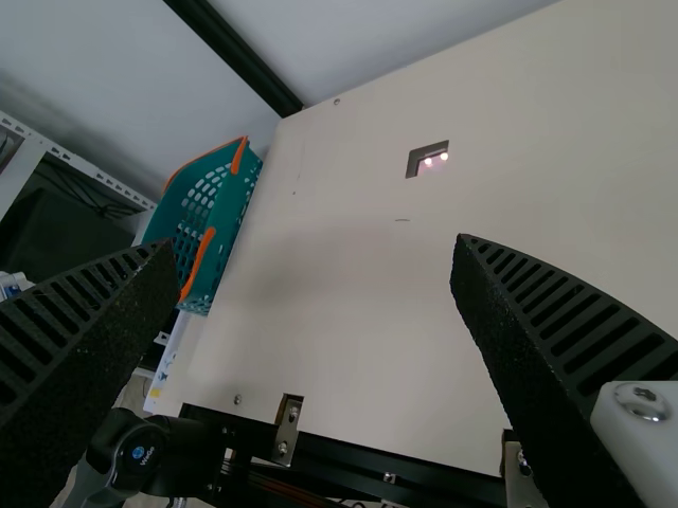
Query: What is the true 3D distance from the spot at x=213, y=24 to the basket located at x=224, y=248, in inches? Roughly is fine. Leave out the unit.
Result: 16
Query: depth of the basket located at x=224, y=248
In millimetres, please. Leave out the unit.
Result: 775
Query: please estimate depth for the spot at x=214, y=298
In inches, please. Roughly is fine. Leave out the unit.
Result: 29
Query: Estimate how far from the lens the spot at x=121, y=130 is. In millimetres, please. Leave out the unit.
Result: 1175
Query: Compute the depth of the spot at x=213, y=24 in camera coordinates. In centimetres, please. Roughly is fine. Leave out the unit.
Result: 75
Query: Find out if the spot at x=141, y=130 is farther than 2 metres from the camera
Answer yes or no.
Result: no
